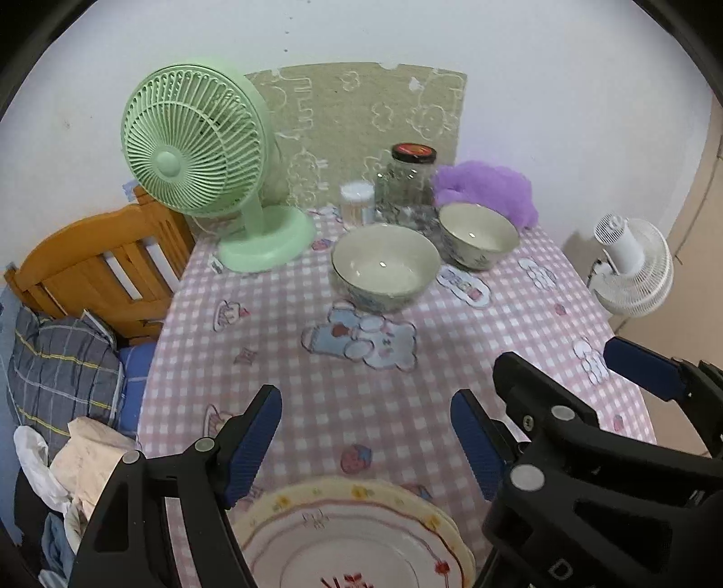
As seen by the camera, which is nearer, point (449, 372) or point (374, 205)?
point (449, 372)

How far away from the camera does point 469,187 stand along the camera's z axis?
16.96 inches

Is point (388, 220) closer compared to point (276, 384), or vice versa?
point (276, 384)

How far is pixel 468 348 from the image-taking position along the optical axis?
314mm

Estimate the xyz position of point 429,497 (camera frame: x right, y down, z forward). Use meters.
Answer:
(0.060, 0.168, 0.213)

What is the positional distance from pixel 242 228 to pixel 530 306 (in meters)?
0.476

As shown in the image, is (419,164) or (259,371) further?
(419,164)

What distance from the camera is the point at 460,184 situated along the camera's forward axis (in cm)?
43.9

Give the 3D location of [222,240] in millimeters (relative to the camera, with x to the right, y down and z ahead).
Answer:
(-242, -129, 417)

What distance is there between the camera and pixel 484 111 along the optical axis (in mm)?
370

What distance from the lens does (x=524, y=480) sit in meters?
0.044

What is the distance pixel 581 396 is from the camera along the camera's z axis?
26.5 centimetres

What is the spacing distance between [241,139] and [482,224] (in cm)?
35.8

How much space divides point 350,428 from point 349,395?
36 millimetres

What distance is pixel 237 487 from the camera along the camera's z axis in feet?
0.214

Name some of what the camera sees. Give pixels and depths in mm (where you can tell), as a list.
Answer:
- purple plush (488, 186): 416 mm
- glass jar (407, 186)
- green fan (199, 149): 199 mm
- white fan (633, 267)
- cotton swab tub (357, 201): 403 mm
- wooden headboard (104, 267)

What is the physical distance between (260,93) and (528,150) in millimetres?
524

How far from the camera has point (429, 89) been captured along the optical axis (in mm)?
342
